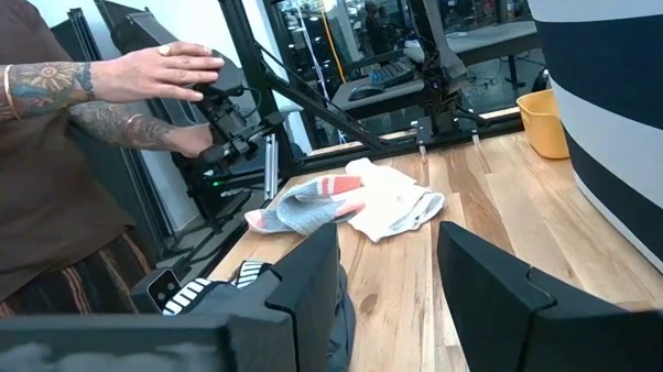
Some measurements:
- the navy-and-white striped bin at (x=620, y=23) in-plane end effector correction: right by 13.5 cm, then up by 6.5 cm
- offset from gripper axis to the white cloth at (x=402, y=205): right by 4.8 cm, then down by 16.2 cm
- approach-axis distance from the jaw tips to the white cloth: 36.1 cm
